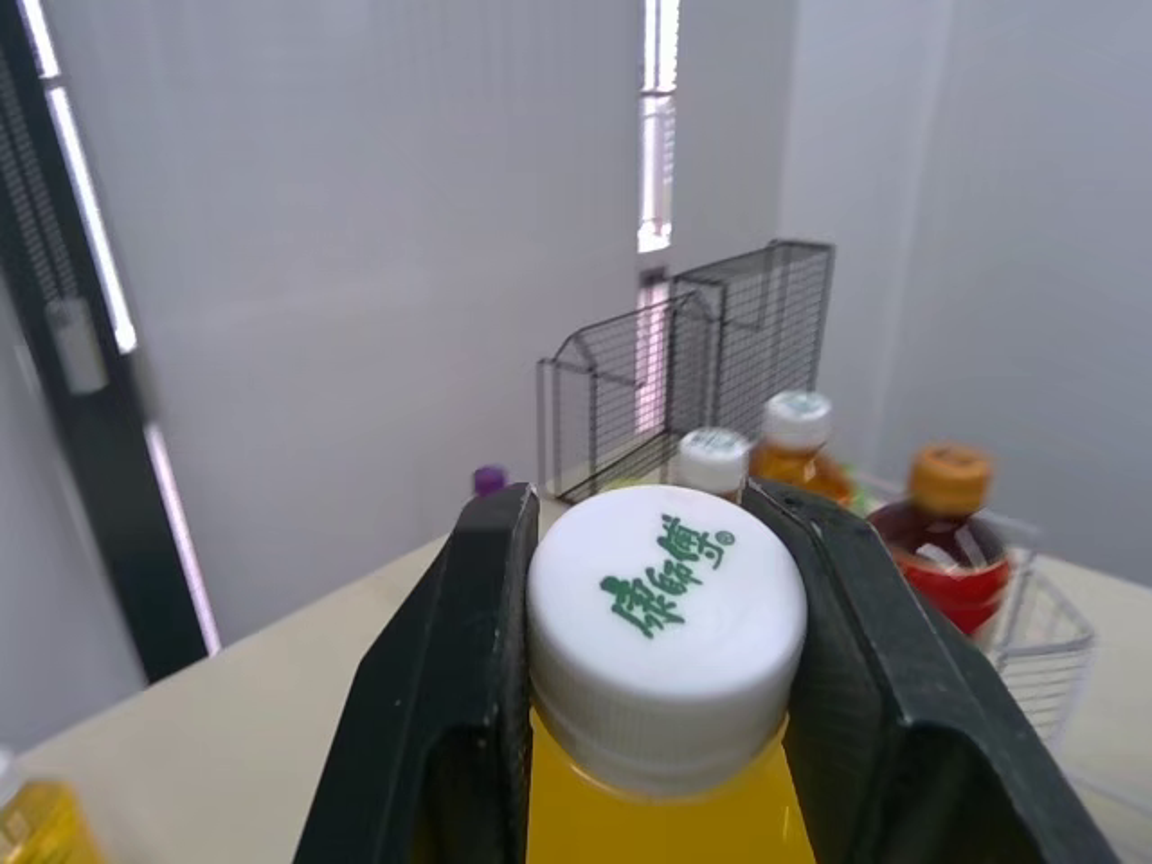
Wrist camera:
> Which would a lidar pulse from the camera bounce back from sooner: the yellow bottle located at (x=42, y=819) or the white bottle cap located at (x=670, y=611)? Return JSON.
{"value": "the white bottle cap"}
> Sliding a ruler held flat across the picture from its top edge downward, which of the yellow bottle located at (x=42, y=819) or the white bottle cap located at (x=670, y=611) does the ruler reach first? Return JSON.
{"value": "the white bottle cap"}
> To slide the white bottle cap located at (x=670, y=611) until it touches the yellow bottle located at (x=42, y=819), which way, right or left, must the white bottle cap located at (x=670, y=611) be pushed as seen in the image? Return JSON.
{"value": "left"}
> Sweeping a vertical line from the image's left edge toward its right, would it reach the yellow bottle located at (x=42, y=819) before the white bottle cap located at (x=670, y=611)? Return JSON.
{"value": "yes"}
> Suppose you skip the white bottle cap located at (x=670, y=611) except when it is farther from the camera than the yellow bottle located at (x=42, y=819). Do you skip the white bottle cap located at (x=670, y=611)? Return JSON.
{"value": "yes"}
